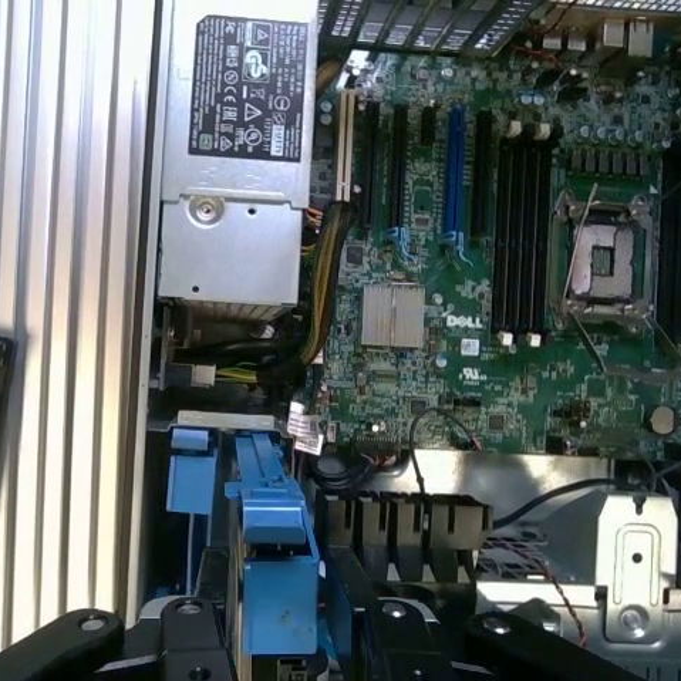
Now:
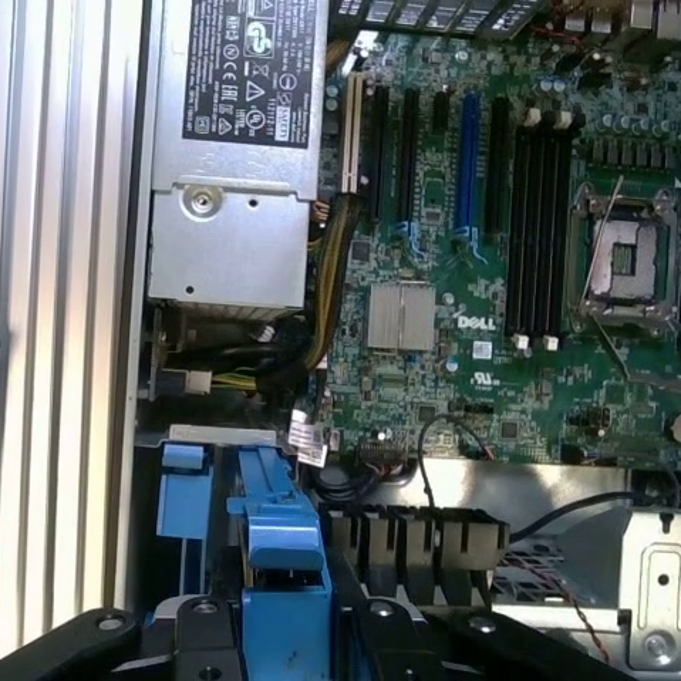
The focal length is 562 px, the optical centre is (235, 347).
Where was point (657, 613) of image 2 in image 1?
[631, 589]
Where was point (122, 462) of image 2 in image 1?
[136, 445]
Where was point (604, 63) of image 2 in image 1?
[581, 78]
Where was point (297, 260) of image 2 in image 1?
[292, 263]
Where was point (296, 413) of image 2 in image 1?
[294, 404]
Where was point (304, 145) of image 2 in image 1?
[297, 159]
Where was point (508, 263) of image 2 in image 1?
[493, 265]
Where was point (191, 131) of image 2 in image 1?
[195, 148]
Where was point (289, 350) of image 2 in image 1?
[286, 346]
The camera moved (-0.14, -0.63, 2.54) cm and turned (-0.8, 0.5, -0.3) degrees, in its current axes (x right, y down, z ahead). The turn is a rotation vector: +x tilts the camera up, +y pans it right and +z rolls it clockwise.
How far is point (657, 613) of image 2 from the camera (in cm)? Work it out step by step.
Same point in image 1: (631, 589)
Lens distortion: too large to triangulate
Depth by eye ≈ 29.7 cm
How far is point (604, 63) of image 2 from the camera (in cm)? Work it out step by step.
Same point in image 1: (581, 78)
Lens distortion: small
With the camera's turn undone = (581, 78) rotated by (0.8, -0.5, 0.3) degrees = (578, 72)
Shift in x = 578 − 604 = -26 px
Pixels from centre = 578 − 235 = 343 px
Depth = (focal length × move right − pixels from centre × move ahead) / shift = (562 × (-0.14) − 343 × 2.54) / (-26) = (-78.68 − 871.22) / (-26) = -949.9 / (-26) = 36.5 cm
